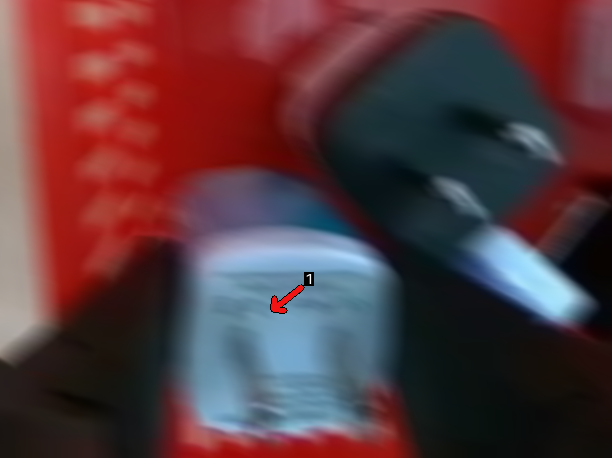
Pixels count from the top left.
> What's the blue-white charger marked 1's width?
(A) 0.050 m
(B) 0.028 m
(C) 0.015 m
(B) 0.028 m
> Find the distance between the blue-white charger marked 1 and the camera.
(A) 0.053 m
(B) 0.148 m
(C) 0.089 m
(C) 0.089 m
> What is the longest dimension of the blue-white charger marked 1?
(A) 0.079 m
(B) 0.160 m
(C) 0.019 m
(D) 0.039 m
(D) 0.039 m
